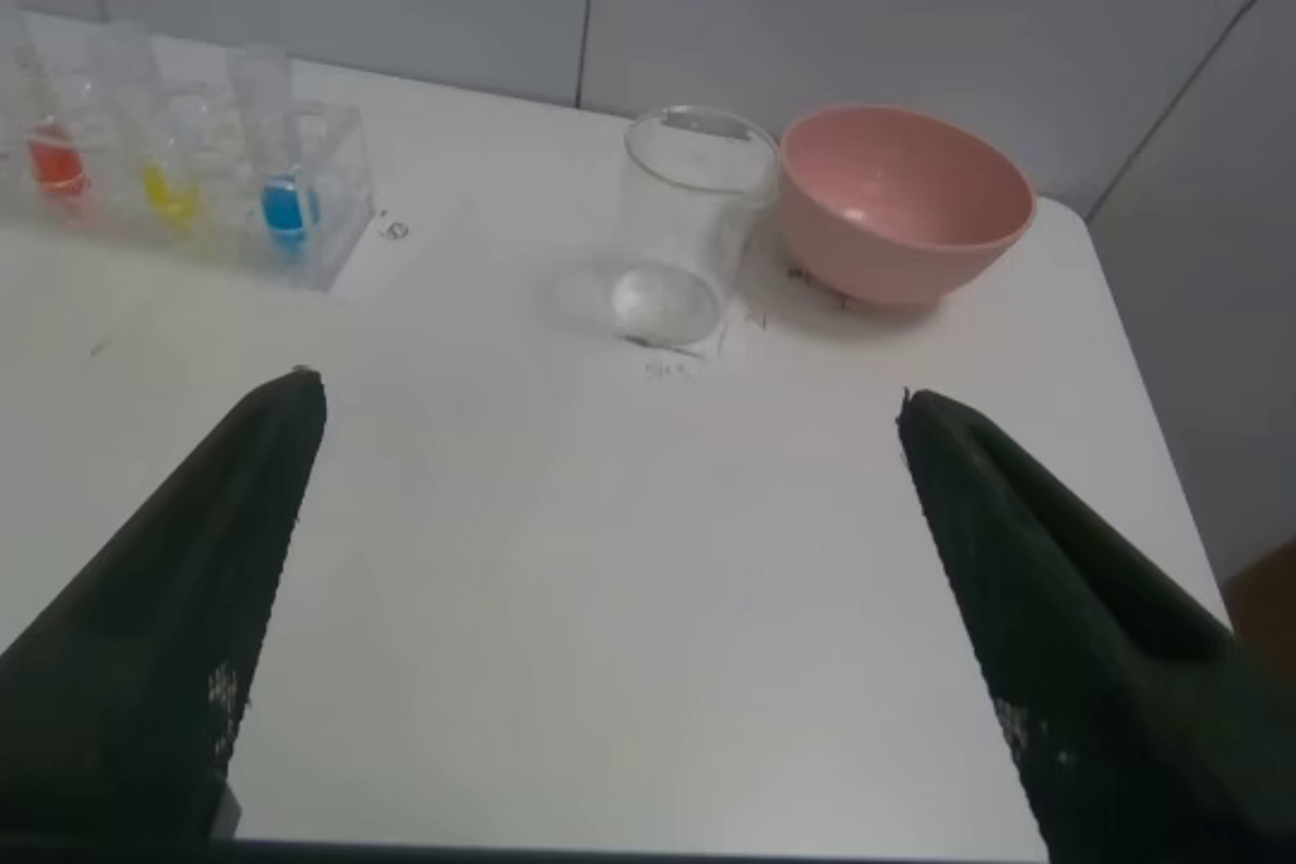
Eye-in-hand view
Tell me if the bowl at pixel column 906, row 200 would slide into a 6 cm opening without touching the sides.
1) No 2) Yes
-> 1
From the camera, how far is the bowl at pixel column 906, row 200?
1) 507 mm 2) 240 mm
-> 1
